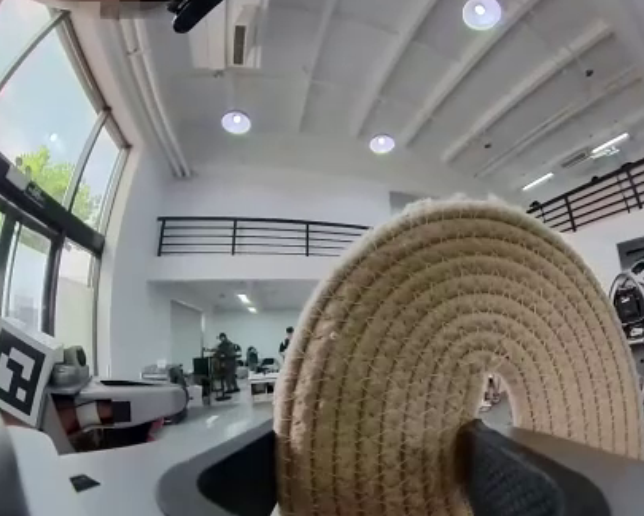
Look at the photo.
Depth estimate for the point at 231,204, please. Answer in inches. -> about 205.8 inches
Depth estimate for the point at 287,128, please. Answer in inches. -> about 222.0 inches
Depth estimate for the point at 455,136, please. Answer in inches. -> about 224.2 inches
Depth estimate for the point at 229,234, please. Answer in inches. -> about 195.8 inches
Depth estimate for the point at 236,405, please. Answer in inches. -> about 154.6 inches
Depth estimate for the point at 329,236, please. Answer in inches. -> about 210.9 inches
